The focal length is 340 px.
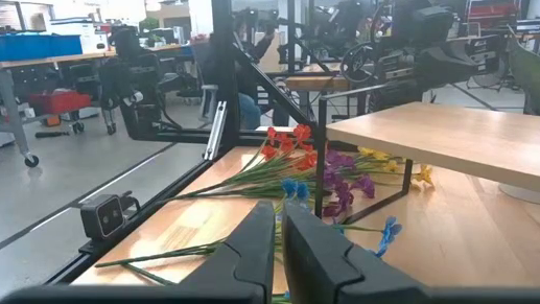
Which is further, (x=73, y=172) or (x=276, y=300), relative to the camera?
(x=73, y=172)

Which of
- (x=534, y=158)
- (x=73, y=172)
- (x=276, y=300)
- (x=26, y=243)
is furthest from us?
(x=73, y=172)

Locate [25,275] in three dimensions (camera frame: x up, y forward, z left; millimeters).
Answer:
(-599, 1558, 1189)

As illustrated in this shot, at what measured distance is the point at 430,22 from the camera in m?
0.54

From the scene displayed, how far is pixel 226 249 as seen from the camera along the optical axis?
7.2 cm

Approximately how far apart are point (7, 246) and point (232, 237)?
2.32m

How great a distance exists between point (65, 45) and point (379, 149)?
3.70m

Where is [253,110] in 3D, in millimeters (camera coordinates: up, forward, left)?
(102, 843, 42)

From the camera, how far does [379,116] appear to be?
0.42 meters

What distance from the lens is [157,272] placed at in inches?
14.89

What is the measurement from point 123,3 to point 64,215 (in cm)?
330.7

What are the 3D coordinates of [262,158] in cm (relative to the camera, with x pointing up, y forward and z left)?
(-1.3, 71.7, 1.6)

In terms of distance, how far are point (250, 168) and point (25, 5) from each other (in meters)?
4.54

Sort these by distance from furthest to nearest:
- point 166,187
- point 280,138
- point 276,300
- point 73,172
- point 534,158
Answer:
1. point 73,172
2. point 280,138
3. point 166,187
4. point 276,300
5. point 534,158

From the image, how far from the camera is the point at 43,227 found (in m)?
1.97

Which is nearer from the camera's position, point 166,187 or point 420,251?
point 420,251

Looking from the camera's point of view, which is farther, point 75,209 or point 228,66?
point 75,209

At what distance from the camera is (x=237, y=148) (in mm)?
785

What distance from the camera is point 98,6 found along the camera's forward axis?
4.22m

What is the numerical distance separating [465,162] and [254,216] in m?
0.24

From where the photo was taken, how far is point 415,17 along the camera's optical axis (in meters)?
0.56

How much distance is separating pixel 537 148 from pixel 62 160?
142.68 inches

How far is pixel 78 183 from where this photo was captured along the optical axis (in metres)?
2.62
